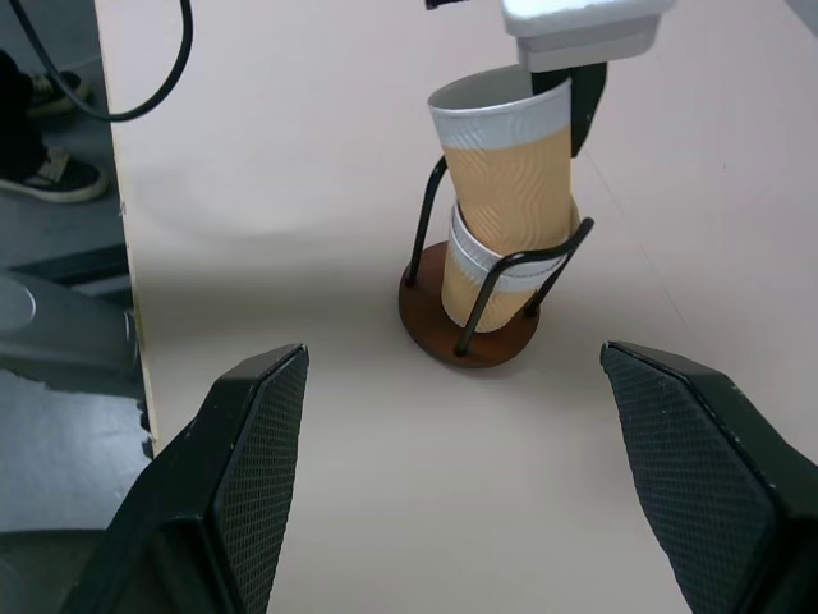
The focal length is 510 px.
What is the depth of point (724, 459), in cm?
6.6
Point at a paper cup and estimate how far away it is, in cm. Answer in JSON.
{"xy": [504, 134], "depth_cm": 21.7}
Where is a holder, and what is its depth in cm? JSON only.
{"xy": [455, 346], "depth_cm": 34.5}
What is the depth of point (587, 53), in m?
0.169
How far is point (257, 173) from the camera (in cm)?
39.9
